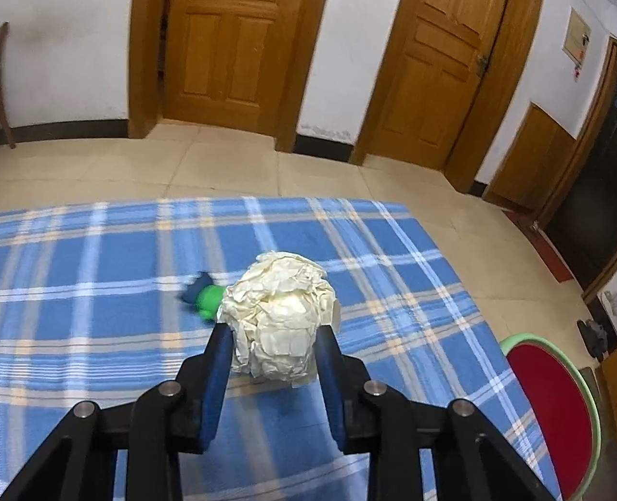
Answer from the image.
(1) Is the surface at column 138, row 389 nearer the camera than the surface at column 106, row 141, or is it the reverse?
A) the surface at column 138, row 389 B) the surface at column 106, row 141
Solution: A
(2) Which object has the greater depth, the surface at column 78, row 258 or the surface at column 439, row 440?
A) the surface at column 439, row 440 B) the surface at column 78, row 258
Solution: B
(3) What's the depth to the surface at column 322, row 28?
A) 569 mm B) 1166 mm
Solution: B
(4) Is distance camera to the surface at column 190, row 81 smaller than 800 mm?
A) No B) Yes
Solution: A
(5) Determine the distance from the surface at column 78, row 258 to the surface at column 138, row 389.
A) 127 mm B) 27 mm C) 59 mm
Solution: A
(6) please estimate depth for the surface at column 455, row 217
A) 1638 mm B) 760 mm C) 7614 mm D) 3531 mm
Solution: A
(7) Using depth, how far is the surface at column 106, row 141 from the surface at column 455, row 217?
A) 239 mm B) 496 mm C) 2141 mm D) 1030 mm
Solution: C
